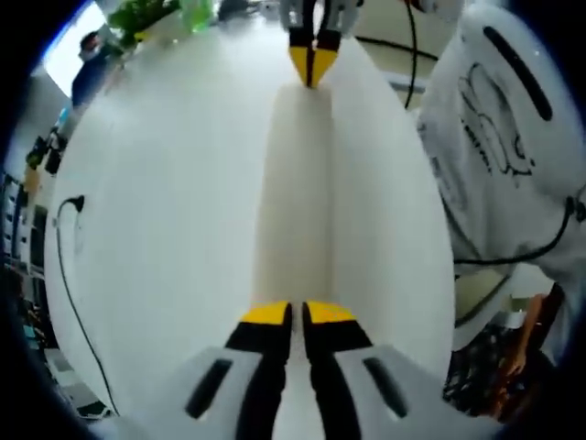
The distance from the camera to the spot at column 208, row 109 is 8.2 inches.
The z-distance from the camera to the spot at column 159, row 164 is 7.5 inches.
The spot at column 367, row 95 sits 8.0 inches from the camera.
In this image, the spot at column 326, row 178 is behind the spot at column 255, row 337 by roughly 3.0 inches.
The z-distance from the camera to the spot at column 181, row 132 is 7.9 inches.
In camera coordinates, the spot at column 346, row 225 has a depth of 6.4 inches.
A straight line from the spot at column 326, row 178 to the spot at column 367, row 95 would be 6.1 inches long.
